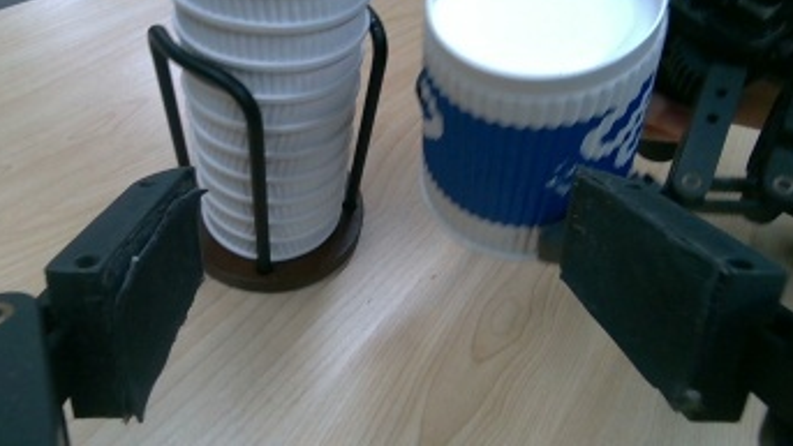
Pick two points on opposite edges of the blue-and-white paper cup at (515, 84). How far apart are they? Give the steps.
Physical span ≈ 5.9 cm
Edges: (422, 77), (647, 96)
Apparent span = √((647 − 422)² + (96 − 77)²) = 226 px
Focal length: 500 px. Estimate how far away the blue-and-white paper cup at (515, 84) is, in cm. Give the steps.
Distance = focal length × physical span ÷ apparent span = 500 × 5.9 ÷ 226 = 13.1 cm
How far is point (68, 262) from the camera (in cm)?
6.4
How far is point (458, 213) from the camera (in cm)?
16.8
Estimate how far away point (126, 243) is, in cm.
7.0
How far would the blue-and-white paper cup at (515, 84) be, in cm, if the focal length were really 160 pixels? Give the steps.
Distance = focal length × physical span ÷ apparent span = 160 × 5.9 ÷ 226 = 4.2 cm
